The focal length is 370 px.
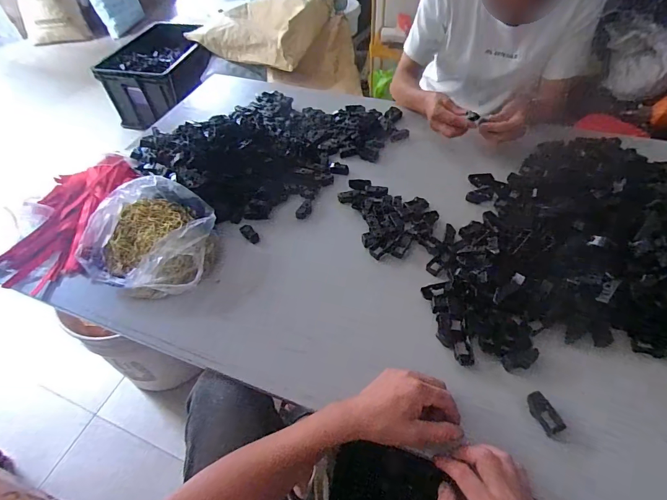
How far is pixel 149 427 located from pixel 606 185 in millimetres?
1182

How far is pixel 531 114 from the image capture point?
0.926 metres

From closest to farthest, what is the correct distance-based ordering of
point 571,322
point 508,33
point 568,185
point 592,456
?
point 592,456
point 571,322
point 568,185
point 508,33

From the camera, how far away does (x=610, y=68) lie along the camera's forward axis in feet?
4.755

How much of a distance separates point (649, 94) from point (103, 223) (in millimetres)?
1869

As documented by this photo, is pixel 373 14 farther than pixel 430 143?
Yes

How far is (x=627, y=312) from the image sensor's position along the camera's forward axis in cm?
52.9

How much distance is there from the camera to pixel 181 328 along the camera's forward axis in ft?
1.915

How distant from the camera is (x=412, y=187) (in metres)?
0.749

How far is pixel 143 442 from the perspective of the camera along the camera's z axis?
1005 mm

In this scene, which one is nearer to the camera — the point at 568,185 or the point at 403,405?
the point at 403,405

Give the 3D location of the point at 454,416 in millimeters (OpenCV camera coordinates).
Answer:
(149, 205, 463)

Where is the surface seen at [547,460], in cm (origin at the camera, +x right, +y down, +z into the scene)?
(27.3, 26.9, 47.8)

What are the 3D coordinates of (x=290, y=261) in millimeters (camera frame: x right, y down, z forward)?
(-74, 20, 649)

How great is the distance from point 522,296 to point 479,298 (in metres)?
0.066

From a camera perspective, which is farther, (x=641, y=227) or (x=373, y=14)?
(x=373, y=14)

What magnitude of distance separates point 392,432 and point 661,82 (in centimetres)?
173.2

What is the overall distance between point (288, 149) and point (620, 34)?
4.626ft

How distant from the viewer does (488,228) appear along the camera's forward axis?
0.664 metres

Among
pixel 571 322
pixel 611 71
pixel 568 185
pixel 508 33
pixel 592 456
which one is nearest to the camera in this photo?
pixel 592 456

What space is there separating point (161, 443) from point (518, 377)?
0.943m

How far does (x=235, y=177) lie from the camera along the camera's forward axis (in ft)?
2.350

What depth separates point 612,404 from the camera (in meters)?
0.492
